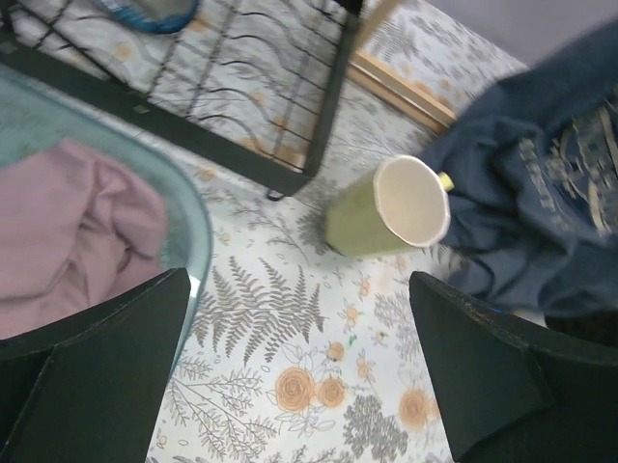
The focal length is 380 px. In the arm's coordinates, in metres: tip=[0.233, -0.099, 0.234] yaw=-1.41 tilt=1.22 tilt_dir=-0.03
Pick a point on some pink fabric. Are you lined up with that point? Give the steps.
Pink fabric: at (84, 227)
Where the gripper would land, going straight down: (186, 317)
Gap right in the picture ≈ -0.087 m
Gap up in the picture ≈ 0.058 m
Picture right, in the arm's axes = (cos(yaw), sin(yaw)) = (cos(-1.41), sin(-1.41)) = (0.160, -0.987)
Picture up, in the arm's axes = (-sin(yaw), cos(yaw)) = (0.987, 0.160)
Move = gap right × picture right + gap up × picture up = -0.087 × (0.160, -0.987) + 0.058 × (0.987, 0.160) = (0.043, 0.095) m
New position = tip + move = (0.233, -0.099) + (0.043, 0.095) = (0.276, -0.004) m
Distance to move = √(0.043² + 0.095²) = 0.104 m
Lined up (within 0.02 m)? 0.104 ≥ 0.02, so no
